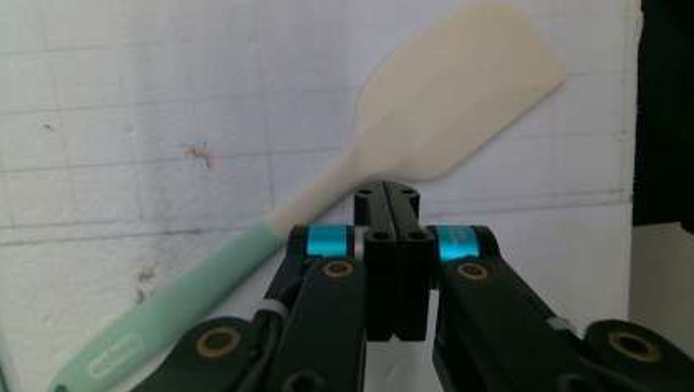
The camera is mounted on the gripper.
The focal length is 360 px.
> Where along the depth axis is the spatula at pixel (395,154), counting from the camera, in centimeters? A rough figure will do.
12 centimeters
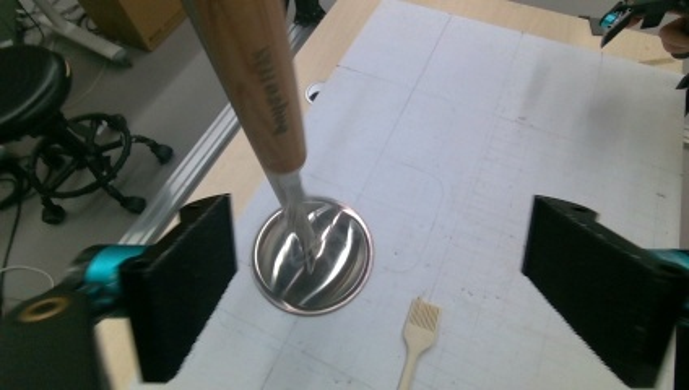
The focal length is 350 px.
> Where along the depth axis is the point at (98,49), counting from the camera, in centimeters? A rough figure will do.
144 centimeters
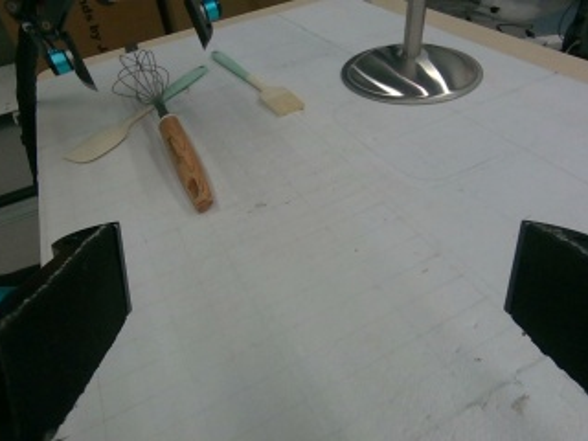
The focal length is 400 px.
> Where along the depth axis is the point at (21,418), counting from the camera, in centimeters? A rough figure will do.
5 centimeters
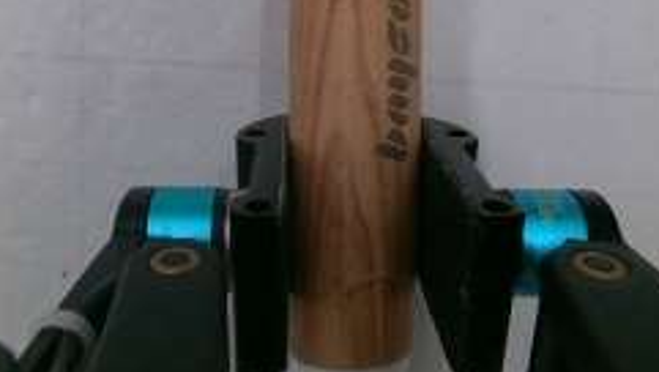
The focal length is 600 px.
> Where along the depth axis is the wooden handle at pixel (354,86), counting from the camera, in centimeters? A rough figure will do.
8 centimeters
